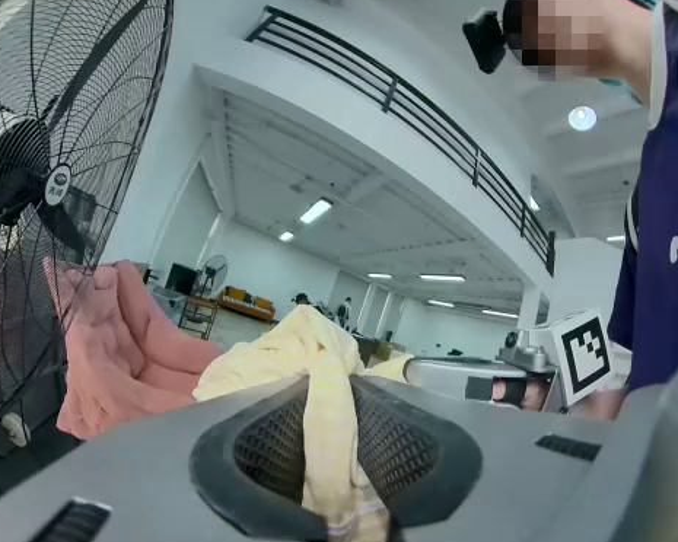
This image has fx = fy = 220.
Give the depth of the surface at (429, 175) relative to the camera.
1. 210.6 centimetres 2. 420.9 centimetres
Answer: 1
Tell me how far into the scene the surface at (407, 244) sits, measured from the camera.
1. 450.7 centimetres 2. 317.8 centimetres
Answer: 1
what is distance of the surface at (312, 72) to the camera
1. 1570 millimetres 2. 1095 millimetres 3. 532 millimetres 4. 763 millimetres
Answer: 1
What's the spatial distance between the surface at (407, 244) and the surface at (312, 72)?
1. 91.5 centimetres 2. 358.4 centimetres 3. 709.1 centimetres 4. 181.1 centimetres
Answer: 2
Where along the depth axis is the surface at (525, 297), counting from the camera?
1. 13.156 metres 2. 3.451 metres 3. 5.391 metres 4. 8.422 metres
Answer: 2
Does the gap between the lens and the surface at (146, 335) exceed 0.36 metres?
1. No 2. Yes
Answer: 2
